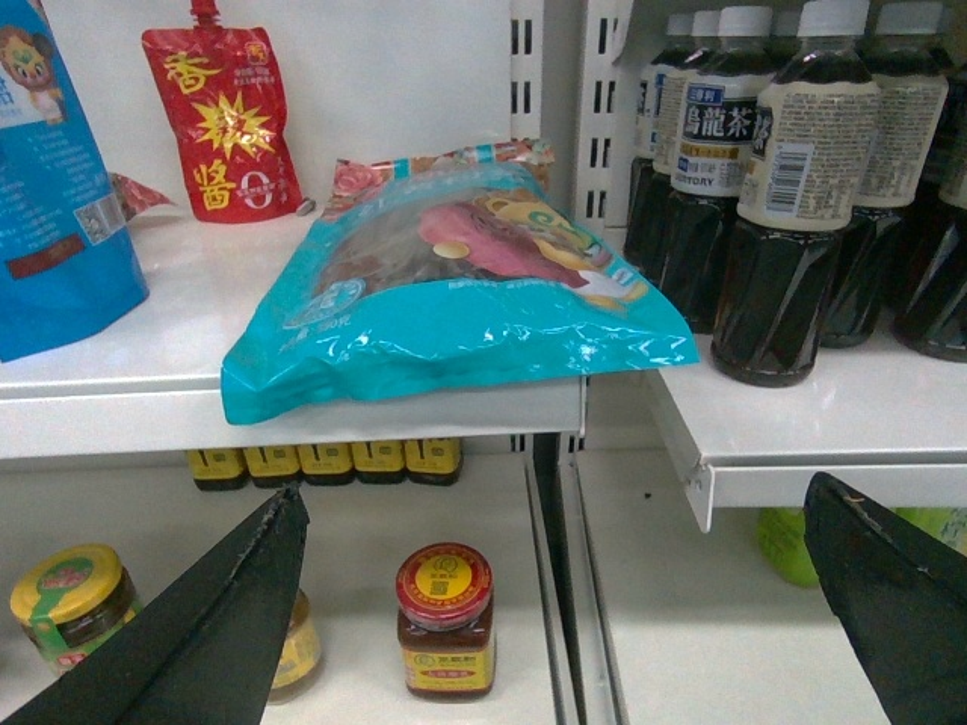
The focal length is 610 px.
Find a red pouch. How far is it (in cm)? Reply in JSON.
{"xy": [216, 74], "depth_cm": 48.5}
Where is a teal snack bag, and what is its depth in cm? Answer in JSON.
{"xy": [71, 278], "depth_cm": 32.4}
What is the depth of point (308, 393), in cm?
26.0
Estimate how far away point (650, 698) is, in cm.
47.4
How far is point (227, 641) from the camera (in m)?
0.074
